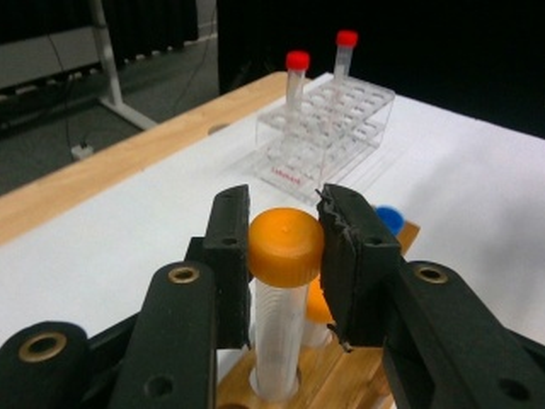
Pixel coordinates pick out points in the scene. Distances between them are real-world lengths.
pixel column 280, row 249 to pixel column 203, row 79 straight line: 2254 millimetres.
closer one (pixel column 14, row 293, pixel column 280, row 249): Pixel column 280, row 249.
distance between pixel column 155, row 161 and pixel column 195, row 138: 71 millimetres.
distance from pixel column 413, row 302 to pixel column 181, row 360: 39 millimetres.
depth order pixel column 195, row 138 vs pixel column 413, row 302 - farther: Pixel column 195, row 138.
